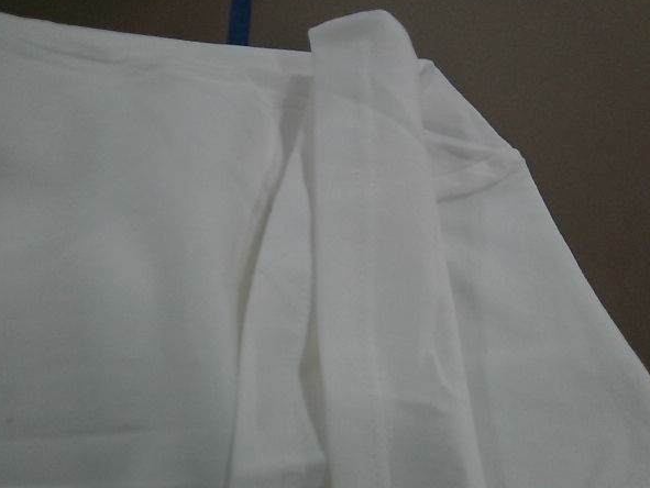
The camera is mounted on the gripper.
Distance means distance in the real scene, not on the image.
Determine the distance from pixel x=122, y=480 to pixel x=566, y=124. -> Estimated: 26.8 cm.
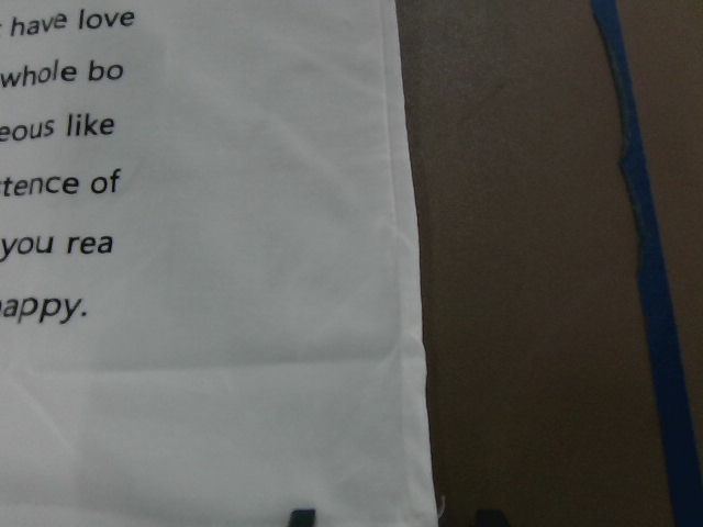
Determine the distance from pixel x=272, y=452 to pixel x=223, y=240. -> Estimated: 7.2 cm.
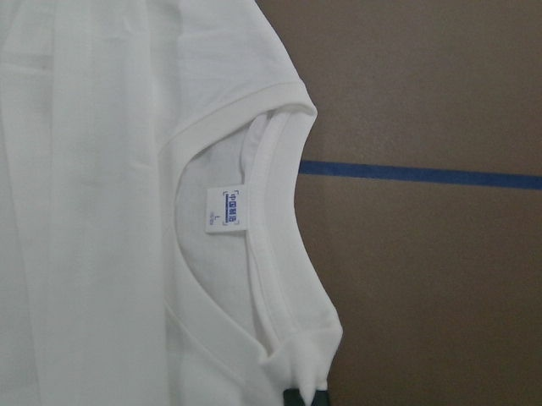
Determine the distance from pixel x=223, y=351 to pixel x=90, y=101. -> Estimated: 18.0 cm.
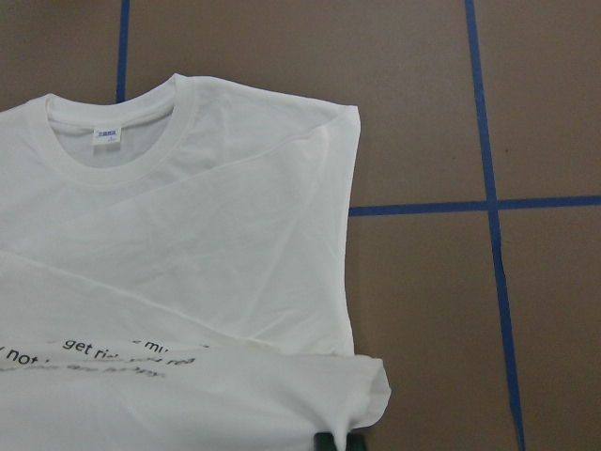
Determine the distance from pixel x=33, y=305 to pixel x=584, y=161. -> Estimated: 58.7 cm.
